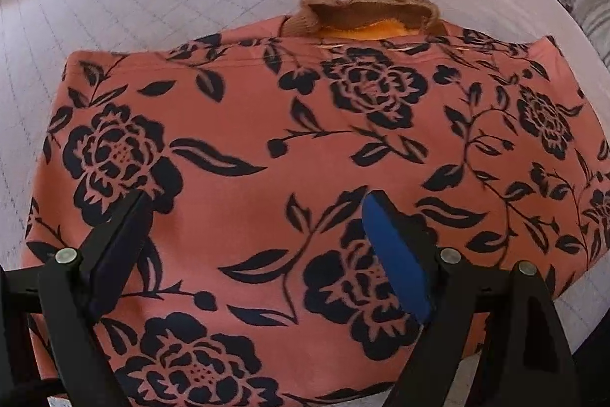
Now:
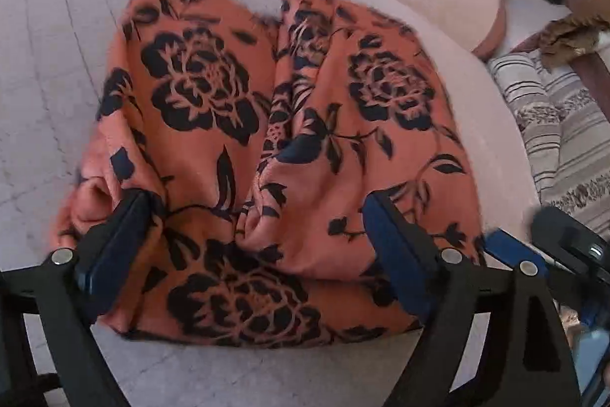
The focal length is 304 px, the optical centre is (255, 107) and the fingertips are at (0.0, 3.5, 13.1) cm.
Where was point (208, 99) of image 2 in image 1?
[119, 182]
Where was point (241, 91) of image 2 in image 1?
[155, 152]
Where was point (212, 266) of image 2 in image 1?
[152, 344]
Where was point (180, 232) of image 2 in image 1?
[117, 319]
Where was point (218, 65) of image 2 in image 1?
[124, 140]
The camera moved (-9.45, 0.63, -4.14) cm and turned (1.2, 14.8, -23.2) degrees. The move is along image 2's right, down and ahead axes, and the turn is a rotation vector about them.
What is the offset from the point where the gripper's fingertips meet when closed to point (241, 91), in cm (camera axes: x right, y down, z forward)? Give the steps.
Same point in image 1: (155, 152)
Lens distortion: small
Corrected for the turn = (155, 152) rotated by (-1.2, -14.8, 23.2) degrees = (46, 99)
Shift in x = 46 - 241 = -195 px
Pixels from centre = 46 - 255 = -209 px
Depth = (focal length * move right - pixels from centre * move ahead) / shift = (304 * (-9.45) - (-209) * (-4.14)) / (-195) = (-2872.8 - 865.26) / (-195) = -3738.06 / (-195) = 19.2 cm
Right of the camera = (x - centre x) * depth / focal length = (241 - 255) * 19.2 / 304 = -0.9 cm
Down from the camera = (y - centre y) * depth / focal length = (91 - 107) * 19.2 / 304 = -1.0 cm
From the fingertips = (right, down, depth) - fingertips = (-0.9, -1.0, 19.2) - (0.0, 3.5, 13.1) = (-0.9, -4.5, 6.1) cm
Between the fingers? no
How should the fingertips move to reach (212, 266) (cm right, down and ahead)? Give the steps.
Same point in image 1: (152, 344)
Lens distortion: too large to triangulate
Depth by eye: about 12.5 cm
Right of the camera: about -2.0 cm
Down from the camera: about 7.3 cm
From the fingertips = (right, down, depth) - fingertips = (-2.0, 7.3, 12.5) - (0.0, 3.5, 13.1) = (-2.0, 3.8, -0.6) cm
Between the fingers? no
